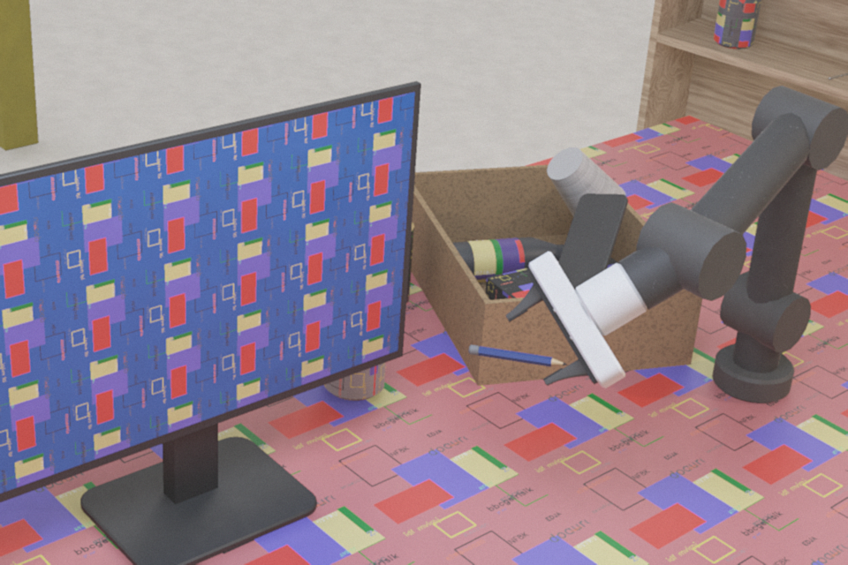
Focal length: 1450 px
1. Could you tell me how far apart the monitor at (x=199, y=310) and the surface at (x=553, y=229) really are? No need to be exact.
0.9 meters or so.
2. what depth is the phone at (x=592, y=236) at
No need to be exact.
Around 2.0 meters.
3. What's the camera's distance to the monitor at (x=199, y=310)? No need to be exact.
The camera is 1.5 meters from the monitor at (x=199, y=310).
4. How far is the pencil at (x=514, y=356) from me, looking through this camera? No need to be exact.
The pencil at (x=514, y=356) sits about 1.5 meters away.
5. Tell me how far into the scene the surface at (x=147, y=130) sits, measured from the camera. No need to be exact.
That's 4.7 meters.
6. Checking: how far is the surface at (x=373, y=161) from my camera right now? No need to be exact.
The surface at (x=373, y=161) sits about 1.5 meters away.
7. how far is it the pencil at (x=514, y=356) to the phone at (x=592, y=236)
No need to be exact.
They're about 0.5 meters apart.
8. At what distance from the camera does the surface at (x=357, y=203) appear? No need to be exact.
1.6 meters from the camera.
